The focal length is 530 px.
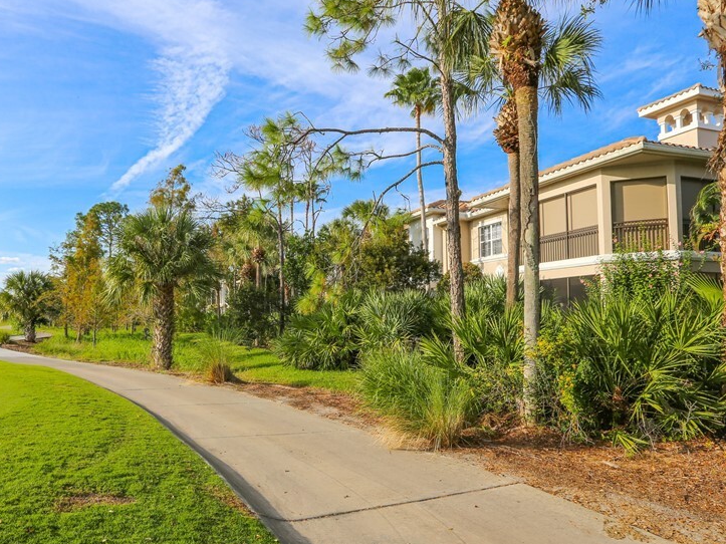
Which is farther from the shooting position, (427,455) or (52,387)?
(52,387)

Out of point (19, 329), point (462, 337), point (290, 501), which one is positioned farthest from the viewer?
point (19, 329)

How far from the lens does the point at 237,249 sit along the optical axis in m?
28.5

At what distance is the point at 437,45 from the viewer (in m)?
12.4

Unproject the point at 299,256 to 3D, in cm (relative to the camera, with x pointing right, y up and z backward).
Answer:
(-313, 71, -2556)

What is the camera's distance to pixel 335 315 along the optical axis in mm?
15640

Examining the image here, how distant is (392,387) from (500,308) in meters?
5.72

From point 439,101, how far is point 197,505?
1218 centimetres

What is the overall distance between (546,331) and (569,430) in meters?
1.39

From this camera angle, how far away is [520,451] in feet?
23.4

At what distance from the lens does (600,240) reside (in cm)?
1957

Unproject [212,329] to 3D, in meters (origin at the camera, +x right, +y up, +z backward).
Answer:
(-6.61, -2.54, -22.47)

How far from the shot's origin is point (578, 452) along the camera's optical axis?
7.07 meters

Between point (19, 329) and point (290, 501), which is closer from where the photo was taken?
point (290, 501)

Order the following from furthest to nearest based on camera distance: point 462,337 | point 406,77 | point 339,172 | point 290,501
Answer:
point 406,77 → point 339,172 → point 462,337 → point 290,501

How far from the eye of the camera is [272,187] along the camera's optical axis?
38.0ft

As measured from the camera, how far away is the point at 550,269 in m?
20.9

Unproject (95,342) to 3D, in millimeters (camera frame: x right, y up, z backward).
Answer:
(-14322, -3790, -26692)

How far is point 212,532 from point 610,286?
901 centimetres

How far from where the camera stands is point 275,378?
48.3ft

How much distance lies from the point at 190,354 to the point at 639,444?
1562 centimetres

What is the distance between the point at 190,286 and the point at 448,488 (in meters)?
14.5

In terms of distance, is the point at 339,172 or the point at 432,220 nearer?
the point at 339,172
